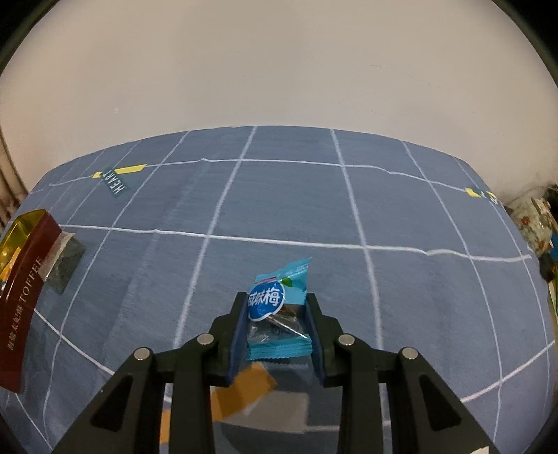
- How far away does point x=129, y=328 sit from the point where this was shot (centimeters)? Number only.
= 11.6
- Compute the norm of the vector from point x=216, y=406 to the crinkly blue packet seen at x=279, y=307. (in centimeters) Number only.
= 6.8
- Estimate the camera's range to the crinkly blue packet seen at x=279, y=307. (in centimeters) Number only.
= 9.9
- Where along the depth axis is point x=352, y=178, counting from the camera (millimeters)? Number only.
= 218
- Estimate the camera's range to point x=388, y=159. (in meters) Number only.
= 0.250
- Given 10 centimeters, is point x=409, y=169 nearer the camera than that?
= no
